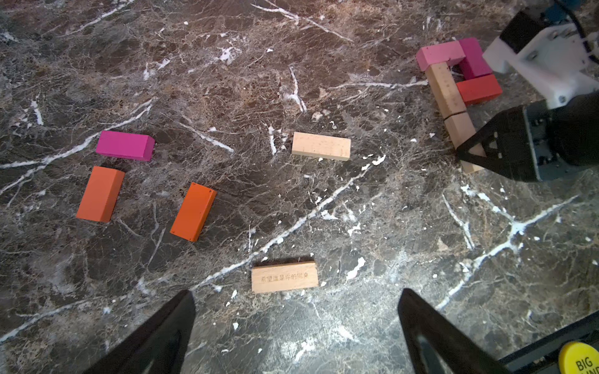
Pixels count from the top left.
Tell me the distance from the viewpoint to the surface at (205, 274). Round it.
25 cm
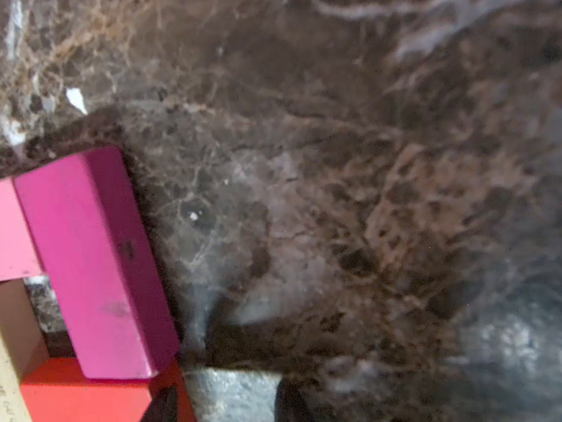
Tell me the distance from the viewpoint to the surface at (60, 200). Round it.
8 cm
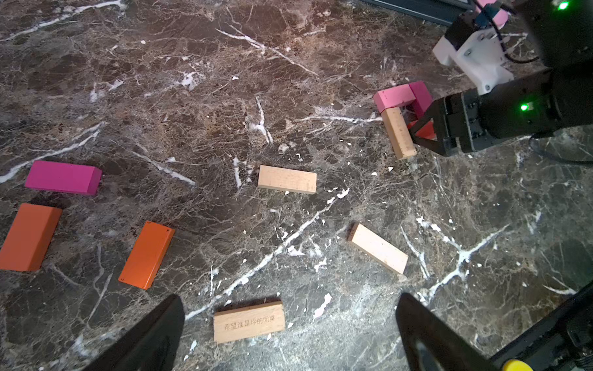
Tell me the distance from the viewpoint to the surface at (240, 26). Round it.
34 cm
